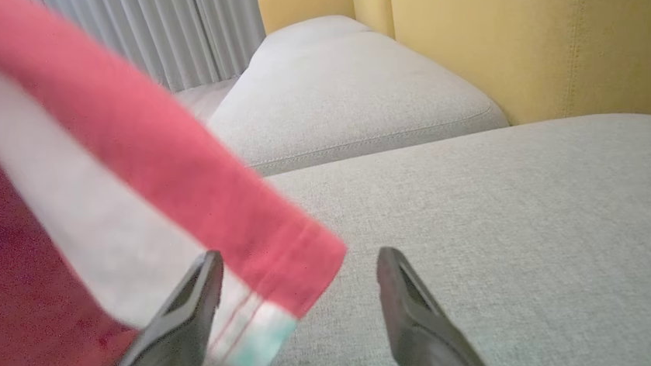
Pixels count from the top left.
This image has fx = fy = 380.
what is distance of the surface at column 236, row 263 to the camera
147 millimeters.
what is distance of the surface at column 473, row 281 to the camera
219 millimeters.
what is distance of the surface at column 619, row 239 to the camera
230 millimeters.
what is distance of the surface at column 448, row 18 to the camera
880 millimeters.
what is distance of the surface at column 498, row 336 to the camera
185 millimeters.
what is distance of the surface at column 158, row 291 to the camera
144 millimeters.
